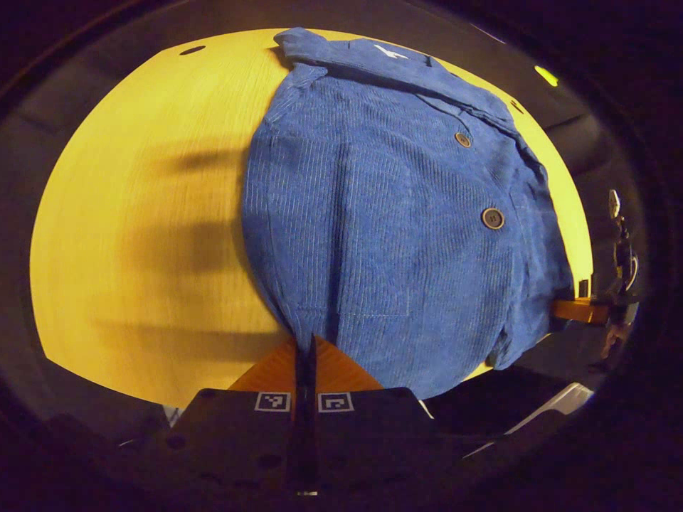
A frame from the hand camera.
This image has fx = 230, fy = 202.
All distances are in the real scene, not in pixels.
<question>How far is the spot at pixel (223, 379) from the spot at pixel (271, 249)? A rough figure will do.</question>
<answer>124mm.</answer>
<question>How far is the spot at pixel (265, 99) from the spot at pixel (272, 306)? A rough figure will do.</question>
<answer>216mm.</answer>
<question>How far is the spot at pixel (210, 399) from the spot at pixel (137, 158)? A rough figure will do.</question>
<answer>230mm.</answer>
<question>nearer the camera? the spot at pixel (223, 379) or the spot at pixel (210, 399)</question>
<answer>The spot at pixel (210, 399).</answer>
